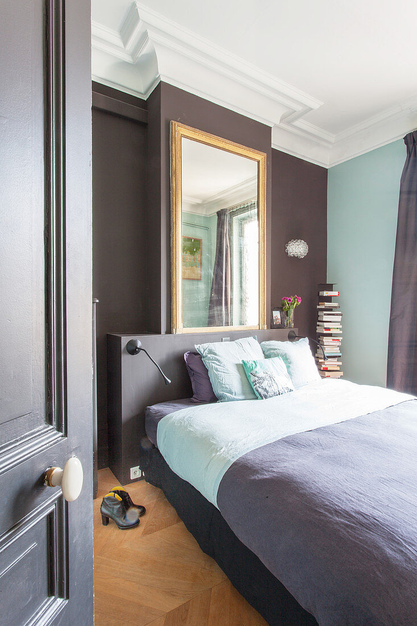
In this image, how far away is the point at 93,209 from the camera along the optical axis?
2.47 m

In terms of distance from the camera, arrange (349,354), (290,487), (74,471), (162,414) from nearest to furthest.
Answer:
1. (74,471)
2. (290,487)
3. (162,414)
4. (349,354)

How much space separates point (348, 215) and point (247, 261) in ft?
5.11

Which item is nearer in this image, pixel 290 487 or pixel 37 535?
pixel 37 535

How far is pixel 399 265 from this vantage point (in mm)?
3164

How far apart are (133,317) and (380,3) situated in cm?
262

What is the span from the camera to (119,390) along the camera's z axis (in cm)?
224

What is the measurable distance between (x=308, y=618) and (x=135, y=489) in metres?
1.39

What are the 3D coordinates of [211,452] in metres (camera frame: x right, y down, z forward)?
(0.01, 0.61, 1.47)

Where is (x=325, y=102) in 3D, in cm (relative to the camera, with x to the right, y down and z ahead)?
(108, -193, 312)

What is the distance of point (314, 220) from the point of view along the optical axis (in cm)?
387

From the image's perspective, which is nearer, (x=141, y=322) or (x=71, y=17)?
(x=71, y=17)

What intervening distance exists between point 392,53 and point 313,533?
317 centimetres

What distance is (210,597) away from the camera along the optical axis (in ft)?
4.41

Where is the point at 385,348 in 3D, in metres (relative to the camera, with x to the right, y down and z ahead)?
(1.79, 0.36, 3.43)

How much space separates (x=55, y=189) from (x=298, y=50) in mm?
2704

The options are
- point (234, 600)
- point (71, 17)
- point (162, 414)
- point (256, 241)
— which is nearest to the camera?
point (71, 17)

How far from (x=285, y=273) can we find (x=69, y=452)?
3.27 metres

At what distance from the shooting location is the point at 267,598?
1159mm

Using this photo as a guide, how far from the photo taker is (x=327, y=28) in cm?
229

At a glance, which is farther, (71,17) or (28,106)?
(71,17)

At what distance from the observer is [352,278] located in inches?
146

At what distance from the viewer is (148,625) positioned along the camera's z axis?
4.03 feet
